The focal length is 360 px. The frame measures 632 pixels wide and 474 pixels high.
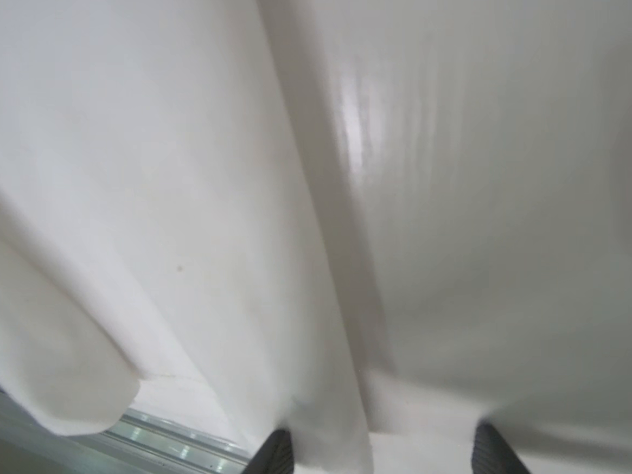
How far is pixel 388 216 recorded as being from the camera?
65 mm

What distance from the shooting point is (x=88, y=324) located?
128mm

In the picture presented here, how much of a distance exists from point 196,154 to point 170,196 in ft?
0.039

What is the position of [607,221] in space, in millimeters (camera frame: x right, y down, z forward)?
(45, -2, 50)

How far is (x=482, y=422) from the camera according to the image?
0.300ft

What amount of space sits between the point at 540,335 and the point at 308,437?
0.068 metres

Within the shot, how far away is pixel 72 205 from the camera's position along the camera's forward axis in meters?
0.085

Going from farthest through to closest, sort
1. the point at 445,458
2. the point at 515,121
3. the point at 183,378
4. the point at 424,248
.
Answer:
the point at 183,378 > the point at 445,458 > the point at 424,248 > the point at 515,121

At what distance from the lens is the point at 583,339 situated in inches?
2.55

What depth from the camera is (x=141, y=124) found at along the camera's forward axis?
0.203 feet

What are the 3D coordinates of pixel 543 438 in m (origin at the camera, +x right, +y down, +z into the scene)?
(0.059, 0.049, 0.085)

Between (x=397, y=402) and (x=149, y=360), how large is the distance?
0.086m

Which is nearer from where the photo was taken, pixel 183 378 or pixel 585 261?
pixel 585 261

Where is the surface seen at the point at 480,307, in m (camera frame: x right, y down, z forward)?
(0.035, 0.014, 0.072)

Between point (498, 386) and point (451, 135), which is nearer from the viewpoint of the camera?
point (451, 135)

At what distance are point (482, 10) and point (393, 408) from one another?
96 mm

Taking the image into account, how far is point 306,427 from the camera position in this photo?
4.00 inches

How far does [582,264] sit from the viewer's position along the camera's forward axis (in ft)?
0.183

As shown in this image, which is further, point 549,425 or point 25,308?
point 25,308

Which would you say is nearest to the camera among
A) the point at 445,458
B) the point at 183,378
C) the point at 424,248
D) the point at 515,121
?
the point at 515,121

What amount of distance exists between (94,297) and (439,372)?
99 mm

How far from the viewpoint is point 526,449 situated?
9.0 cm
